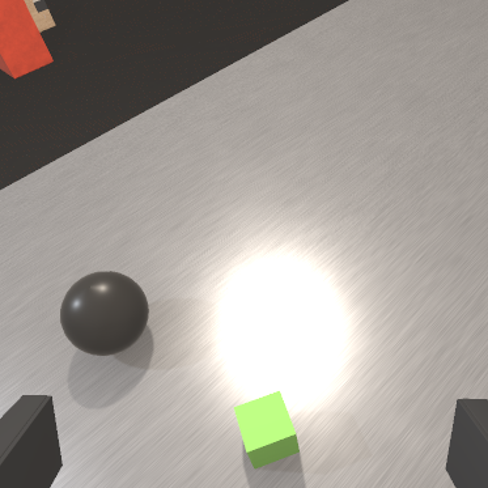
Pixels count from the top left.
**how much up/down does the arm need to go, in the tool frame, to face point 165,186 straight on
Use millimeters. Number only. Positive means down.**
-13

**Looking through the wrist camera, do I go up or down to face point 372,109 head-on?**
up

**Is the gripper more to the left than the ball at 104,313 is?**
no

